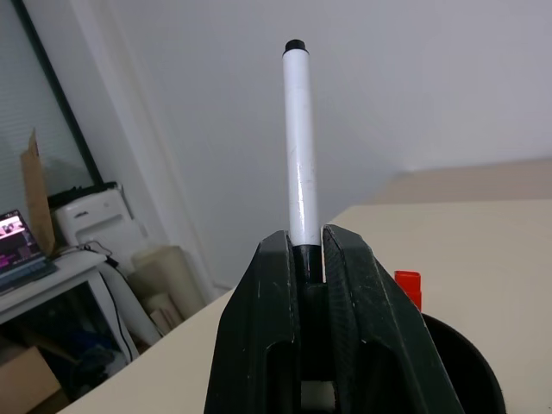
the surface at <111, 264> distance from the surface at <13, 271> (mm): 325
depth reading for the white marker at <301, 155> (mm): 102
depth reading for the surface at <94, 281> (mm): 1042
measured depth of the surface at <13, 271> (mm): 1136
viewer distance to the surface at <297, 203> (mm): 97
